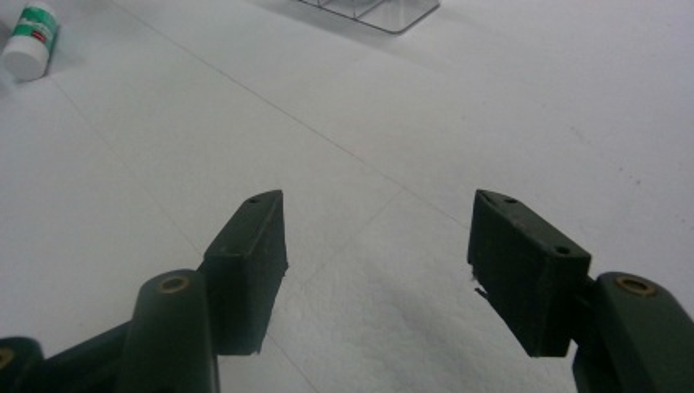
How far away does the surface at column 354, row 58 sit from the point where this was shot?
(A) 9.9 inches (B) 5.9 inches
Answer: A
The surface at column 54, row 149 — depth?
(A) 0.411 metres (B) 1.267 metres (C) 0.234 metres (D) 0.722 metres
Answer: C
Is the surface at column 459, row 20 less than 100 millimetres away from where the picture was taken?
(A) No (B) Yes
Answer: A
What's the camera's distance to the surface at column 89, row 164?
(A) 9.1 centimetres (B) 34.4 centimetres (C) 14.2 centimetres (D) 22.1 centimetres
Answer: D
